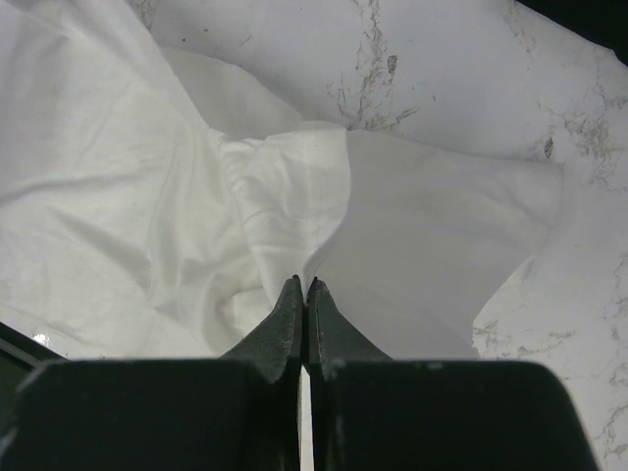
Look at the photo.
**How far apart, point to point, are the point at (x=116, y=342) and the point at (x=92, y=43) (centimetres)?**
29.9 cm

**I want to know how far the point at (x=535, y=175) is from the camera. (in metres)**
0.272 m

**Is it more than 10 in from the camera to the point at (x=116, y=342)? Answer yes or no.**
Yes

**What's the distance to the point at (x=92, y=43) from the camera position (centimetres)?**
36.3 cm

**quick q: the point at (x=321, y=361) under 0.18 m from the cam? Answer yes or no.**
Yes

